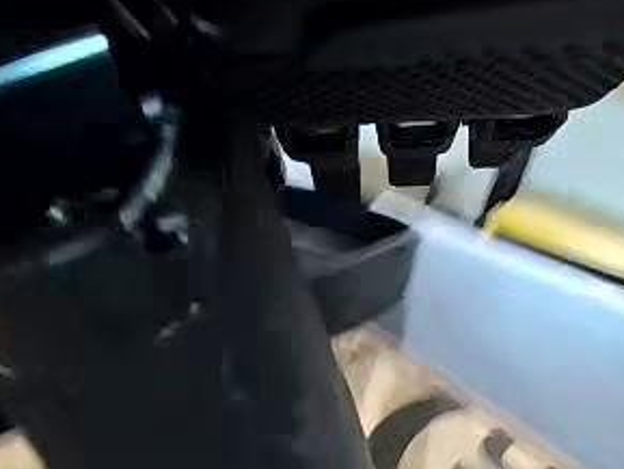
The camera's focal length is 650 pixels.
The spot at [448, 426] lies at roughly 170 mm from the camera.
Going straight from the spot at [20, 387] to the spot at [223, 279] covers 21 mm.
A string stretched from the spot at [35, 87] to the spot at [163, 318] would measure 20 mm.
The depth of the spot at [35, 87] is 55 mm.
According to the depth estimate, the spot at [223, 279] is 57 mm from the camera.
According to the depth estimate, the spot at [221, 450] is 60 mm from the camera.
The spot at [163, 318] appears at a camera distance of 55 mm.
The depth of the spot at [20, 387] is 58 mm.
